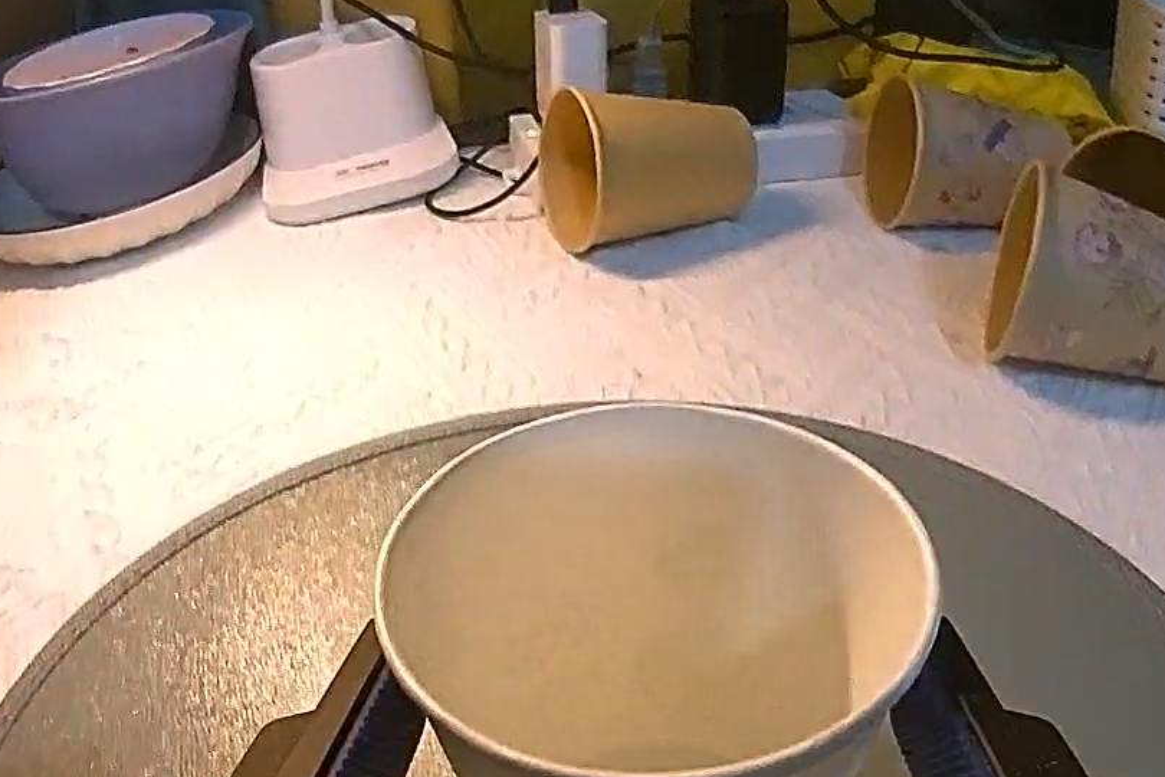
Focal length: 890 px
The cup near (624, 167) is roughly 2 inches across.
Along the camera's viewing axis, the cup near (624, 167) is 13 inches out.
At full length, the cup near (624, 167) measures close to 4 inches.
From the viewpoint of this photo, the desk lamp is 17 inches away.
